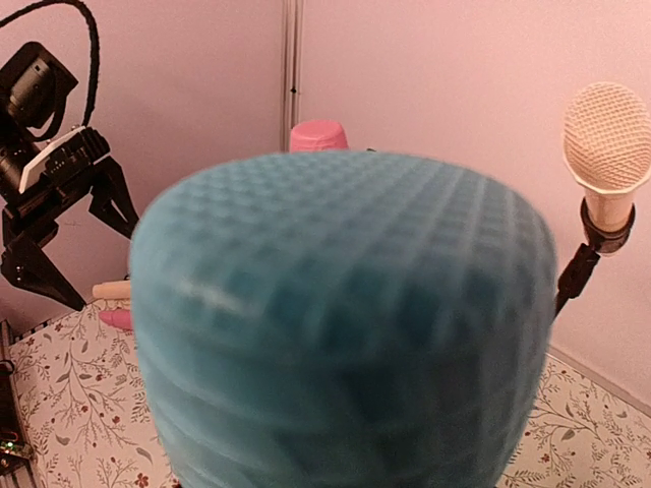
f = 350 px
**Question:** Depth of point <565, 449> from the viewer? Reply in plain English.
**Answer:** I'd say 35.0 centimetres.

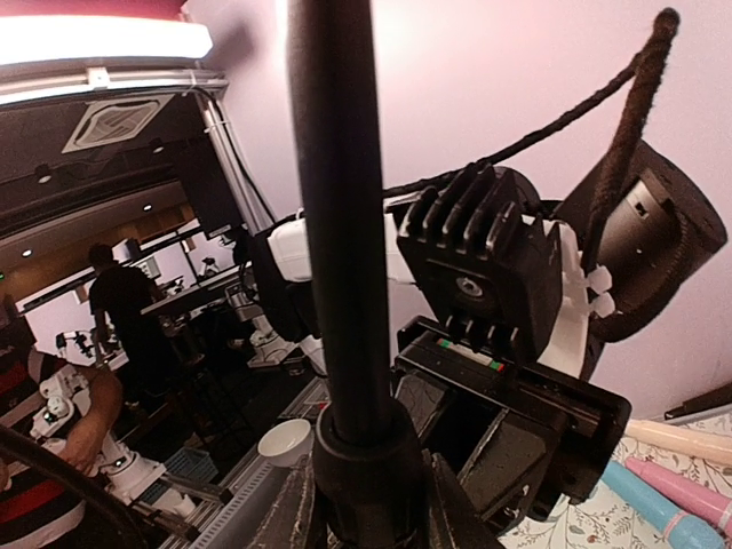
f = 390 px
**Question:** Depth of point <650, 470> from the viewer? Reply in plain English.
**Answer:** I'd say 35.0 centimetres.

